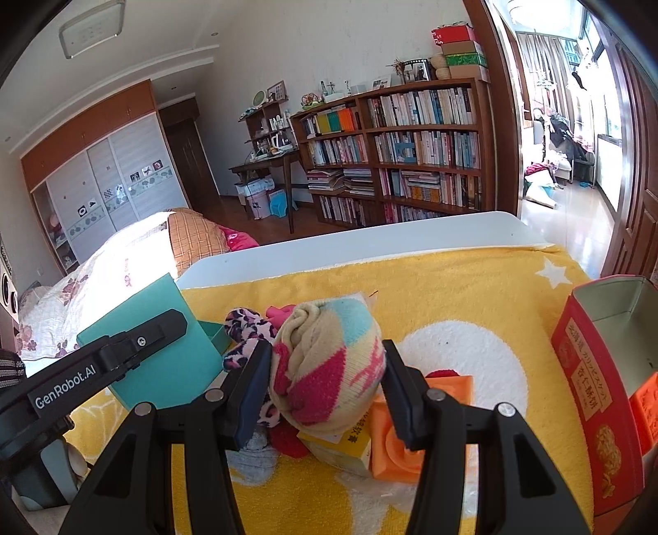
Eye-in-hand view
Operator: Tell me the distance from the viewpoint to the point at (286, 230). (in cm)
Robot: approx. 246.9 cm
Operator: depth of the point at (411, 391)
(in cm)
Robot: approx. 7.8 cm
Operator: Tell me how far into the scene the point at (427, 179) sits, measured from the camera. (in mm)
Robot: approx. 1402 mm
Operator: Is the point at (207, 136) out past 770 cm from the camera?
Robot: no
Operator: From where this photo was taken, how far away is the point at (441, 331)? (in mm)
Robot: approx. 234 mm
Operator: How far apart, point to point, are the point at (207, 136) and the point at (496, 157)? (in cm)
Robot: approx. 450.8 cm
